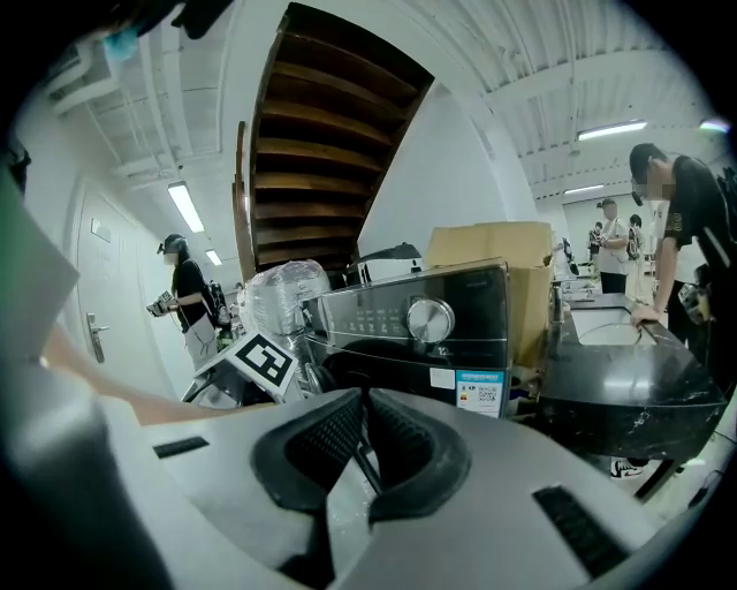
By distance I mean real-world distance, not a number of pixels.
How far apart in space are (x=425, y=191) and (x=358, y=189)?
0.672 metres

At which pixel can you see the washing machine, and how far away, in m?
(461, 305), 0.211 m

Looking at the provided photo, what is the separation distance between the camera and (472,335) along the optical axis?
0.678 ft

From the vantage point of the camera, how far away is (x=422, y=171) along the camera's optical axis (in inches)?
49.25

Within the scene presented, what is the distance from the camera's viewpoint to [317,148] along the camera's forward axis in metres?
1.066

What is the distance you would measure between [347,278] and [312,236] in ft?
2.043

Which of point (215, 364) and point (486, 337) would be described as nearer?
point (215, 364)

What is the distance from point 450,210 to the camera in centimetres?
122.0

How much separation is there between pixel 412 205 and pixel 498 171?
75.2 centimetres

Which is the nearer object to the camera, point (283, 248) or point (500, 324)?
point (500, 324)

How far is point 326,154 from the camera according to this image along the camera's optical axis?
1.123 m

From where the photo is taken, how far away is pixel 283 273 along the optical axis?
960 mm

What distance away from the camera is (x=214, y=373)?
0.129m

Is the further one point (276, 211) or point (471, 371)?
point (276, 211)

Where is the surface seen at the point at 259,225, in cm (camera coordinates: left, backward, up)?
(98.4, -134.0, 68.8)

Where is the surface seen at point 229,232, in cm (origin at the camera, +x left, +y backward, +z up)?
(257.4, -258.0, 128.5)

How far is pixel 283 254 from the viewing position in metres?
1.726

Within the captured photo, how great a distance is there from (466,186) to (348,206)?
1.177 m
